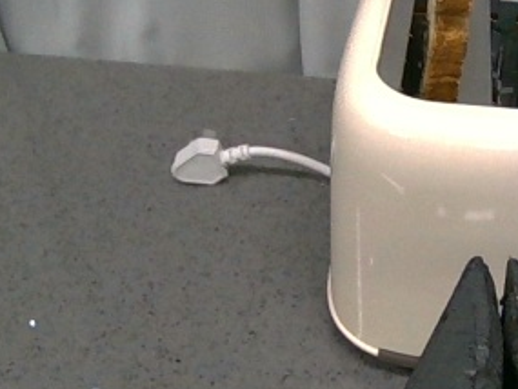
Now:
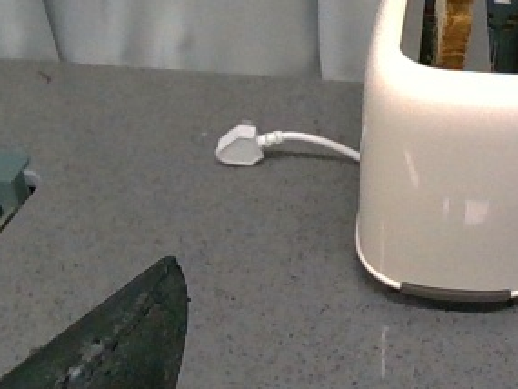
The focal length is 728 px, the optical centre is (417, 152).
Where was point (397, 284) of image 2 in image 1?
[374, 350]
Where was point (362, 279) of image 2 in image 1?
[335, 336]
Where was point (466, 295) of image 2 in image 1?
hidden
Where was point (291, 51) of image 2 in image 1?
[269, 42]
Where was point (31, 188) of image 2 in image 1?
out of view
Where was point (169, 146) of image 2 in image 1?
[121, 158]
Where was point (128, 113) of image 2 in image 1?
[77, 116]
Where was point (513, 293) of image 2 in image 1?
hidden
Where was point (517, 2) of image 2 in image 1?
out of view
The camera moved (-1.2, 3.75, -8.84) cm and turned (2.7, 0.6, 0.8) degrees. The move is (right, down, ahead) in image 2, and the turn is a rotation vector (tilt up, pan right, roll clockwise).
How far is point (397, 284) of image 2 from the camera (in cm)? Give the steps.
Same point in image 1: (374, 350)
Lens distortion: small
Corrected for the turn = (374, 350) rotated by (-2.7, -0.6, -0.8) degrees = (369, 388)
Disparity in y = 388 - 284 = 104 px
Pixels from centre = 388 - 152 = 236 px
Depth = (focal length · move down - pixels from centre · move ahead) / disparity = (728 · 3.75 - 236 · (-8.84)) / 104 = (2730 - (-2086.24)) / 104 = 4816.24 / 104 = 46.3 cm
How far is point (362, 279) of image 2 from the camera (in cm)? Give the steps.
Same point in image 1: (335, 336)
Lens distortion: small
Corrected for the turn = (335, 336) rotated by (-2.7, -0.6, -0.8) degrees = (329, 374)
Disparity in y = 374 - 279 = 95 px
Pixels from centre = 374 - 152 = 222 px
Depth = (focal length · move down - pixels from centre · move ahead) / disparity = (728 · 3.75 - 222 · (-8.84)) / 95 = (2730 - (-1962.48)) / 95 = 4692.48 / 95 = 49.4 cm
